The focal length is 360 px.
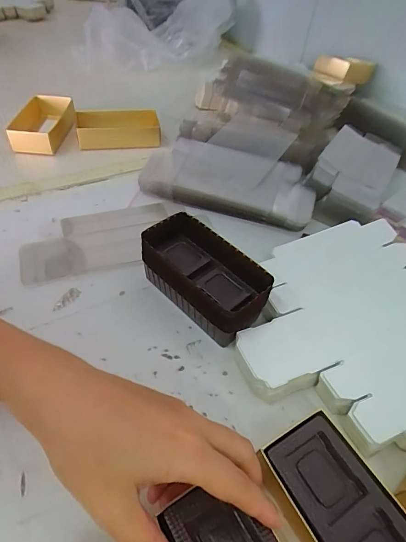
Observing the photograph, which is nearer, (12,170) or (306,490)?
(306,490)

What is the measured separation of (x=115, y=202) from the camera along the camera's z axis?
42.8 cm

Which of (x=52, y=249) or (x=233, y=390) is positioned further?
(x=52, y=249)

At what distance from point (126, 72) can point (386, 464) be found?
0.706 m

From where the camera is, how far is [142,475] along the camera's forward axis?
0.567 ft

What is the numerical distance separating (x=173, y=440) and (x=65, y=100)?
1.736 feet

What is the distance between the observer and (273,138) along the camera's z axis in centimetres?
45.7

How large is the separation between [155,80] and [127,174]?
0.335 m

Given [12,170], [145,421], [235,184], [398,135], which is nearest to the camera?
[145,421]

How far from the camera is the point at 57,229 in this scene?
0.393 metres

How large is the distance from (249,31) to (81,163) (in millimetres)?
582

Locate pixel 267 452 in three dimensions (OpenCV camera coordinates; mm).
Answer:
(41, 115, 226)

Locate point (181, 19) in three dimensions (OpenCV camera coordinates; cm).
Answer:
(-4.1, -48.5, 68.6)

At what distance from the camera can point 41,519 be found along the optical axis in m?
0.217

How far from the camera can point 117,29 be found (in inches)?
26.60

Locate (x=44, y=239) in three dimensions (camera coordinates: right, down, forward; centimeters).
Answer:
(-17.0, -3.4, 38.2)

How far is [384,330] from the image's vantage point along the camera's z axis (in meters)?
0.309

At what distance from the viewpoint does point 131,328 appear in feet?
1.026

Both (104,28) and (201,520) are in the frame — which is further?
(104,28)

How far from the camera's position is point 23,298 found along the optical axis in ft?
1.070

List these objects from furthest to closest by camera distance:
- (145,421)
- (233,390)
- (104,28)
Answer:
(104,28), (233,390), (145,421)

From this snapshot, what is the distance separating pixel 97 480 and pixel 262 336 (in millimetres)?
169

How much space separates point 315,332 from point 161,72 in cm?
62.8
